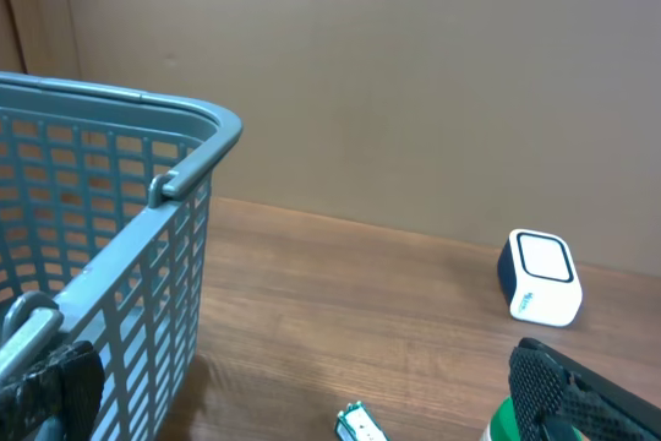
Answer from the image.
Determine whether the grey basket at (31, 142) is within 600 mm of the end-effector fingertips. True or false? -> True
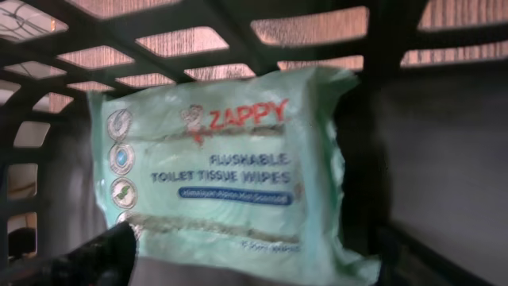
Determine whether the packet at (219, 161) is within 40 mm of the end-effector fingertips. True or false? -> True
